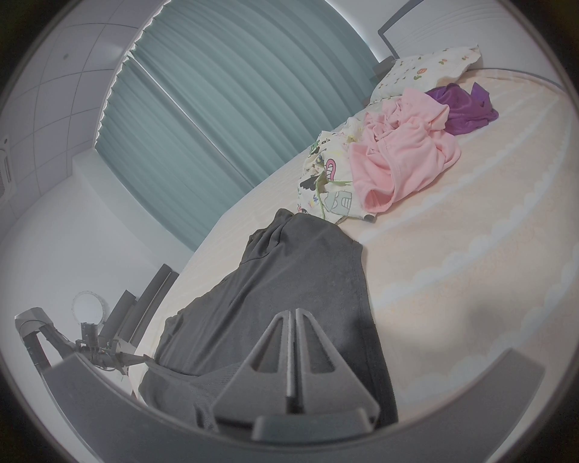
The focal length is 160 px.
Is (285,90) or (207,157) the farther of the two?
(207,157)

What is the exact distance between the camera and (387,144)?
0.593 ft

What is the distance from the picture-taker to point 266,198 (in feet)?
2.175

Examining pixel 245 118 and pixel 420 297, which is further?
pixel 245 118

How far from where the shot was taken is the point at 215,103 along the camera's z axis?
112.6 centimetres

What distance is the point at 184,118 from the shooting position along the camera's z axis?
3.889ft

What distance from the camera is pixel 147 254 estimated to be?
1.716m

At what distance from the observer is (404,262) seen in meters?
0.122

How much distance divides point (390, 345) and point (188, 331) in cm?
37.9

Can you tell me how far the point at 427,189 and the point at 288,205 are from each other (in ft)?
1.034

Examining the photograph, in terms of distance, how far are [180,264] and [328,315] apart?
269.8cm

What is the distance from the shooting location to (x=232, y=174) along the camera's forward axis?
1575 mm

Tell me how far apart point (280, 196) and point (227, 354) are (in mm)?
465

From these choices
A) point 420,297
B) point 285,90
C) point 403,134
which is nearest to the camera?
point 420,297

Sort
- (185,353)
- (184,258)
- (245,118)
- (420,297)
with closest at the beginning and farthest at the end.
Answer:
(420,297) → (185,353) → (245,118) → (184,258)

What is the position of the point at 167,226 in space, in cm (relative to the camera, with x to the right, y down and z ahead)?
(-194.2, -7.9, 210.7)

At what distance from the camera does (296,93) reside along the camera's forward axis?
1.076m

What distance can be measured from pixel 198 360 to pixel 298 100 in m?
1.651

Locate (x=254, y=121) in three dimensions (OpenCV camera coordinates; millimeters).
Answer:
(-322, -1010, 1242)

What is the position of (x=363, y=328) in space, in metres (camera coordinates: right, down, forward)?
(0.058, 0.076, 0.104)

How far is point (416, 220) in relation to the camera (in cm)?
14.0

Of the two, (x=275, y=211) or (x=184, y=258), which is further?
(x=184, y=258)

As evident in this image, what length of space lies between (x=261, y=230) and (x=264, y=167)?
132.1 cm
